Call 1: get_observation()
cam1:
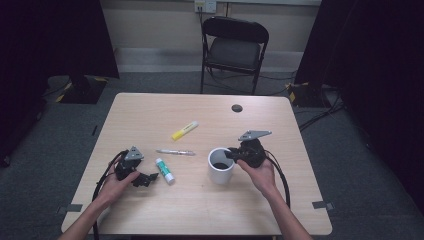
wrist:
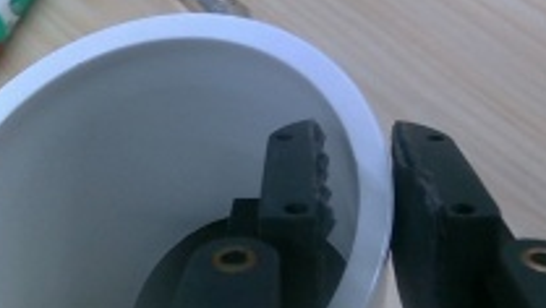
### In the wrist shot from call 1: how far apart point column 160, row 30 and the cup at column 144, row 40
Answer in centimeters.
0.4

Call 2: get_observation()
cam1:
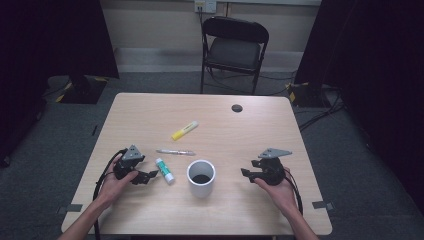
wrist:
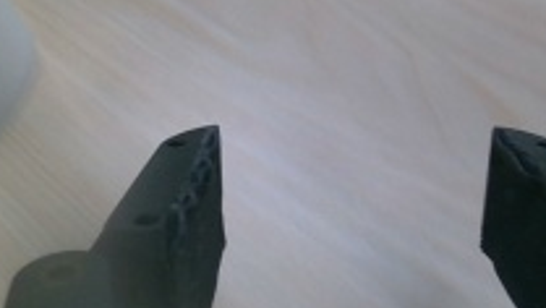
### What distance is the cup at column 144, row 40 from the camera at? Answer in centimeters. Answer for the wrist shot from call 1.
11.6

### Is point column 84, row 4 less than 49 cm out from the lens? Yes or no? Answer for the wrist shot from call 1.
yes

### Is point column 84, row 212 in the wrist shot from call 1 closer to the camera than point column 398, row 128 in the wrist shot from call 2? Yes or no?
yes

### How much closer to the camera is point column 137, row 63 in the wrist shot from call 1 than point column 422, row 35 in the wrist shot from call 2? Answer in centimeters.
5.4

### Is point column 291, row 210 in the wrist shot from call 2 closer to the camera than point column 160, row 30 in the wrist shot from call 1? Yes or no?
no

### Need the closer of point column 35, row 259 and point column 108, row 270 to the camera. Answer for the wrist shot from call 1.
point column 35, row 259

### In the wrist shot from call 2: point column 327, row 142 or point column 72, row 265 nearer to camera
point column 72, row 265

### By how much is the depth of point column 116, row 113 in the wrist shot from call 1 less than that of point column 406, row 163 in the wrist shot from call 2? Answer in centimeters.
2.4

